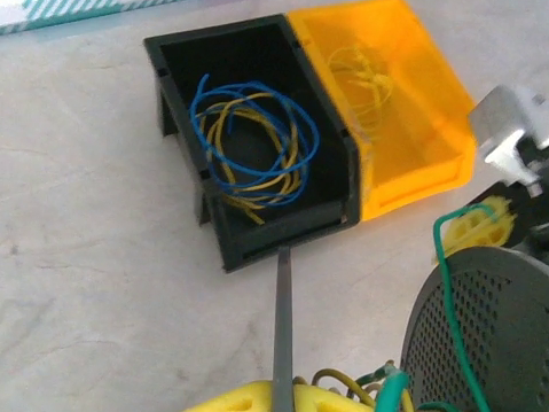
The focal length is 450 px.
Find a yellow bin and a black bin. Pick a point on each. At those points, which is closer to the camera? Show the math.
Yellow bin: pixel (401, 102), depth ≈ 44.4 cm
Black bin: pixel (259, 48), depth ≈ 38.1 cm
Compare the depths: 38.1 < 44.4
Closer to the camera: black bin
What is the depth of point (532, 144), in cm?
21.4
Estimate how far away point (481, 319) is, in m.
0.141
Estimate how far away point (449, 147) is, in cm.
40.8
